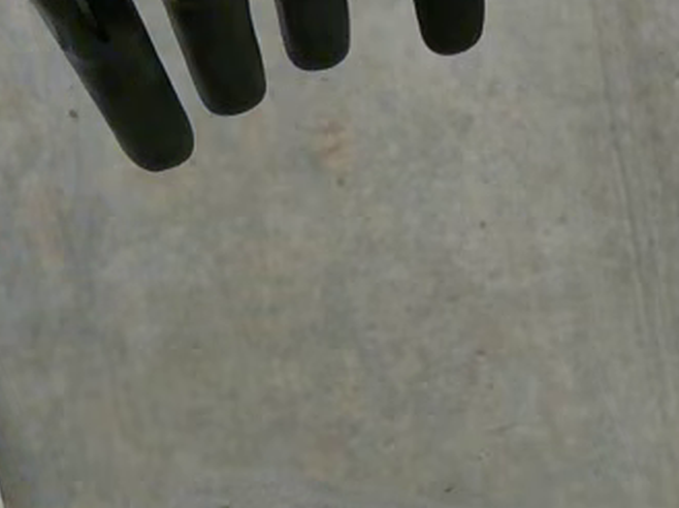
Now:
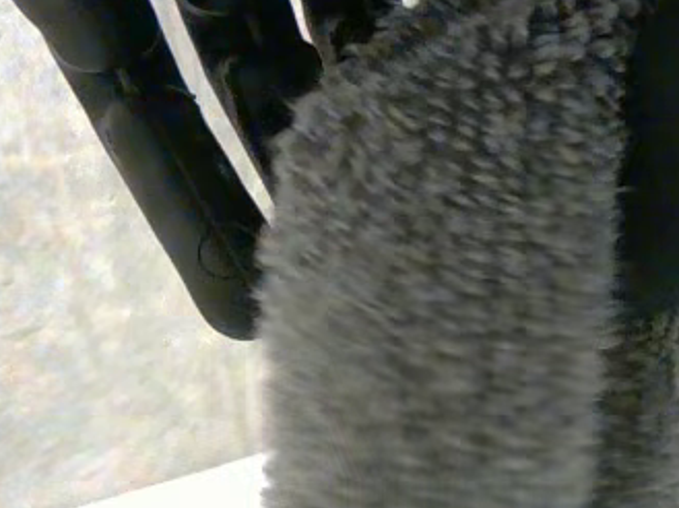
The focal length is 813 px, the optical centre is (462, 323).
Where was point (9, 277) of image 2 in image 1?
[492, 382]
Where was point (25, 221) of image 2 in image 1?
[505, 334]
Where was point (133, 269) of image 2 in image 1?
[589, 372]
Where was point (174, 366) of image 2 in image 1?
[623, 460]
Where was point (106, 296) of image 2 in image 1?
[567, 396]
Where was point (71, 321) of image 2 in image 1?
[539, 418]
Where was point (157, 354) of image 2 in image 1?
[609, 449]
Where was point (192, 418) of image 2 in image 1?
out of view
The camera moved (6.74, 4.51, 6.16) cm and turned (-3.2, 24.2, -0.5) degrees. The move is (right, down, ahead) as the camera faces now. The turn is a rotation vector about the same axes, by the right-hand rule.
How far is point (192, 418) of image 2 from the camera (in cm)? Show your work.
In image 1: out of view, so can't triangulate
Depth by eye ≈ 66.3 cm
